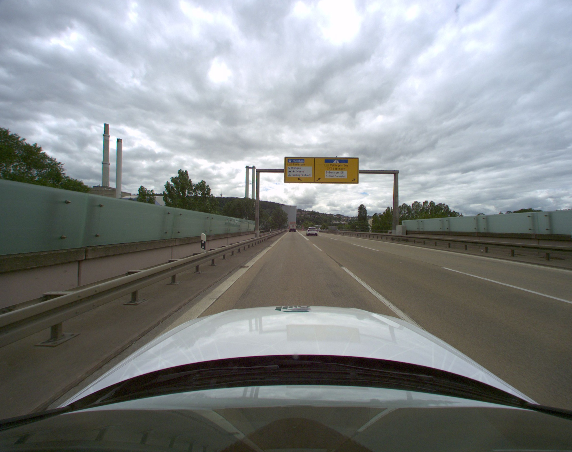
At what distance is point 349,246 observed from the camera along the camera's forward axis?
16623 mm

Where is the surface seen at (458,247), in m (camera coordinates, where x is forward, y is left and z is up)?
(14.00, -11.00, -1.45)

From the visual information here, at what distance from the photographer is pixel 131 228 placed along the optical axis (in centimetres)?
513

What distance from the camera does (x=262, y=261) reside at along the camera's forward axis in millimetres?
9449

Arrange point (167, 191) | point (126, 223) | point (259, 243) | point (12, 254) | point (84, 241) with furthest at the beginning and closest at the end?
point (167, 191) → point (259, 243) → point (126, 223) → point (84, 241) → point (12, 254)

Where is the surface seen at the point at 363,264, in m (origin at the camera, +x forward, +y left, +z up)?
(8.41, -2.88, -1.55)

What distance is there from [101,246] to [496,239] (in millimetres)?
16993

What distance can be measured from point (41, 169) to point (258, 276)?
35.0 meters

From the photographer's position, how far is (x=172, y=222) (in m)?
7.07

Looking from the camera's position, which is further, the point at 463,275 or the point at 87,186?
the point at 87,186

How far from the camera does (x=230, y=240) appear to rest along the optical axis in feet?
44.4

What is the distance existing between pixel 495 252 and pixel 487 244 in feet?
3.29

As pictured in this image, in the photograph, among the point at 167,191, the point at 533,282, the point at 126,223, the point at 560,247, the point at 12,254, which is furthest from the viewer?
the point at 167,191

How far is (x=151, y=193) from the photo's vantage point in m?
23.6

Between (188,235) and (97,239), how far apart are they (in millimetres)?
3697

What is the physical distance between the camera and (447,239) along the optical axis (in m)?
13.7

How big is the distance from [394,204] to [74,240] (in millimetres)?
25019

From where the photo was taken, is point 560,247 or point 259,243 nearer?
point 560,247

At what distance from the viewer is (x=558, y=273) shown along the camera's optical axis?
664 centimetres

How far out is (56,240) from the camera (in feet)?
11.8

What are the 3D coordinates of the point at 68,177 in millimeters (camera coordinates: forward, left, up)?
(26140, 27112, 5715)

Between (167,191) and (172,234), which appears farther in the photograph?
(167,191)

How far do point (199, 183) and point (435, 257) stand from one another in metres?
25.0
